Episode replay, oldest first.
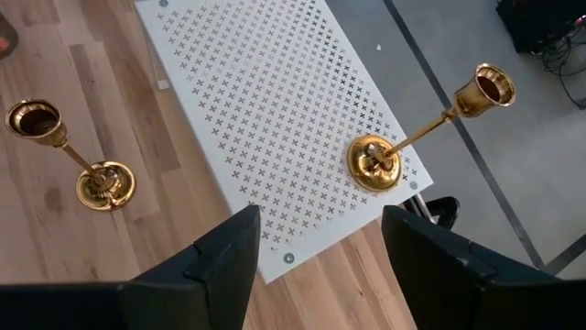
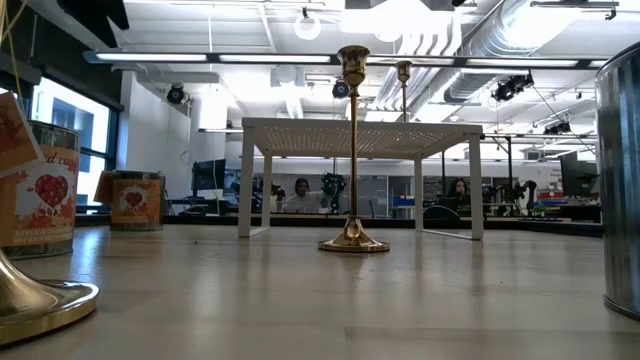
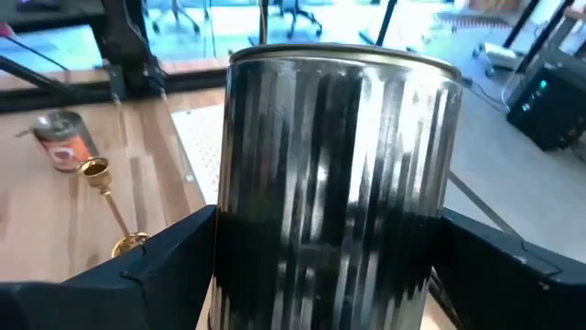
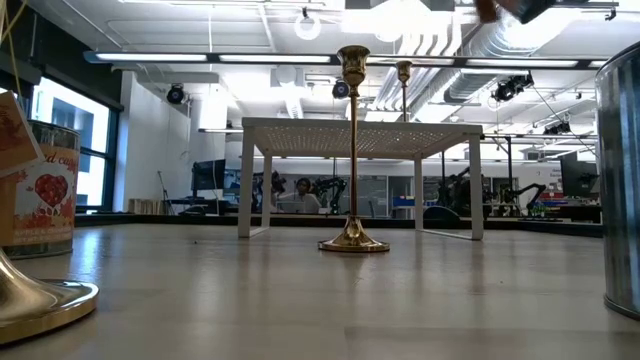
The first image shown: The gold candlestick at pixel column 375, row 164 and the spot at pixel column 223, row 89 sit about one hundred eighty-one millimetres from each other.
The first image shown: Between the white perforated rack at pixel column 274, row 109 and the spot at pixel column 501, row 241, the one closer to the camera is the white perforated rack at pixel column 274, row 109.
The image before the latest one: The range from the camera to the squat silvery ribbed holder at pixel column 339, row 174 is sixty-nine millimetres.
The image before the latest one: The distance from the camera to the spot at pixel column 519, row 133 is two thousand four hundred seventy-eight millimetres.
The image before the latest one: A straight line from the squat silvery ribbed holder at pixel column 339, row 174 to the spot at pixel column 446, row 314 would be four hundred seventy-eight millimetres long.
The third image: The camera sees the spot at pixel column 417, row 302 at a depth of eighty-four millimetres.
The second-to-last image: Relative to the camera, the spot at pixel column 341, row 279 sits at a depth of seventy-one millimetres.
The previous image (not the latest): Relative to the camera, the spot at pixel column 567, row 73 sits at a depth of two thousand two hundred twenty millimetres.
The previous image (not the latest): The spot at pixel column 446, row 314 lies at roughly four hundred thirty-seven millimetres from the camera.
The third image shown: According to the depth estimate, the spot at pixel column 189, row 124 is four hundred sixty-eight millimetres from the camera.
